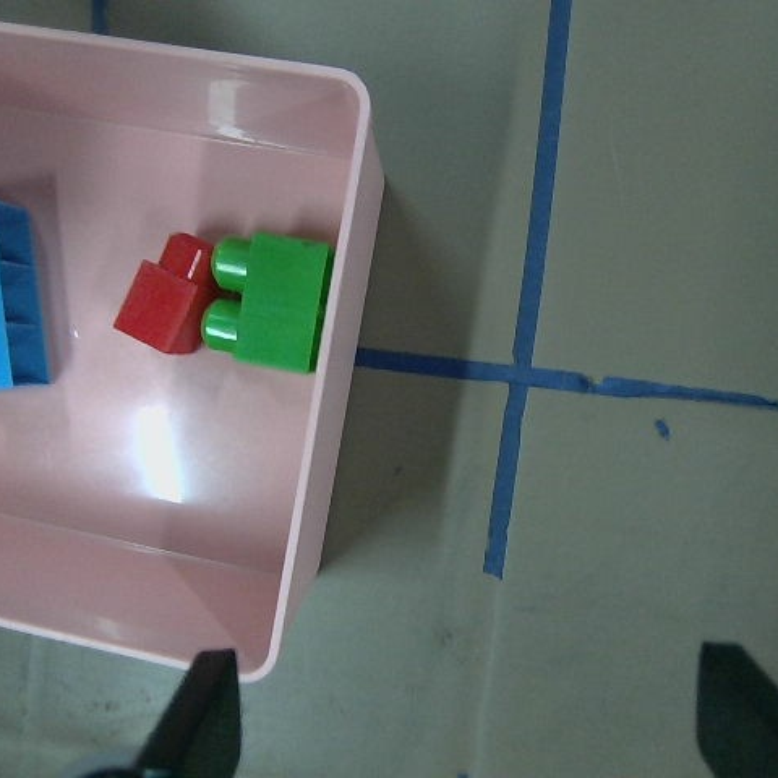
> The green block at (269, 328) is the target. How far do I shift sideways and vertically to align? Reply in plain English.
It needs 8 cm left and 7 cm up.
> From the wrist camera view, how far is the red block at (169, 299) from the fingertips? Reply in plain English.
About 27 cm from the red block at (169, 299).
> Does the TCP fall short of the green block at (269, 328) after 42 cm along its heading? Return a boolean.
false
